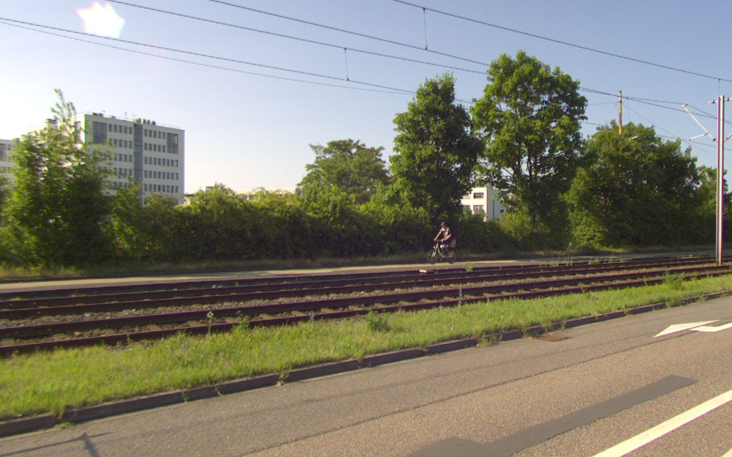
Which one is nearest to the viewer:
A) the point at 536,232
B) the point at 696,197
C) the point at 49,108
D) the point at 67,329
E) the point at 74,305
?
the point at 67,329

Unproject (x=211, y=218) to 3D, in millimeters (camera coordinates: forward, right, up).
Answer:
(21337, -5930, 373)

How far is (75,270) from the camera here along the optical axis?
18705 millimetres

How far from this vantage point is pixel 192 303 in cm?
1193

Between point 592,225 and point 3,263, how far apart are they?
33.3 meters

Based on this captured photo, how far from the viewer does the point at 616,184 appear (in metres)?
38.7

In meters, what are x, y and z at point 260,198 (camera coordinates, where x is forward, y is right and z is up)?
(23.08, -4.39, 1.20)

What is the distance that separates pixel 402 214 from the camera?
1045 inches

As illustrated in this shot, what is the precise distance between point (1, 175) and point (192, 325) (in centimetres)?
1321

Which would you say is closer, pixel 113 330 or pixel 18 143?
pixel 113 330

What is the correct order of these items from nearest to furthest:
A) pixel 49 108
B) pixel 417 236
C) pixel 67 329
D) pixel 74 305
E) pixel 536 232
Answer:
pixel 67 329 → pixel 74 305 → pixel 49 108 → pixel 417 236 → pixel 536 232

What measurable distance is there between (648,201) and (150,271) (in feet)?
112

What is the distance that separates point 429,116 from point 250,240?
1071cm

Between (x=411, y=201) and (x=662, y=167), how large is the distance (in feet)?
75.0

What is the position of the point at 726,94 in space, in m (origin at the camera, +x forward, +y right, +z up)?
(23.36, 16.05, 5.72)

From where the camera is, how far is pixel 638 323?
869 centimetres

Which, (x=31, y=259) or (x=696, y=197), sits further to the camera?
(x=696, y=197)

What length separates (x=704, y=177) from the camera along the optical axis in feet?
135

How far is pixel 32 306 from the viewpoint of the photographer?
38.4 feet

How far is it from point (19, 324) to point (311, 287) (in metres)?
7.20

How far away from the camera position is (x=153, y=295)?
12990mm

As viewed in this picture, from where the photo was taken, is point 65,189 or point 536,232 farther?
point 536,232

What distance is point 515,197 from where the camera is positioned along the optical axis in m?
35.3
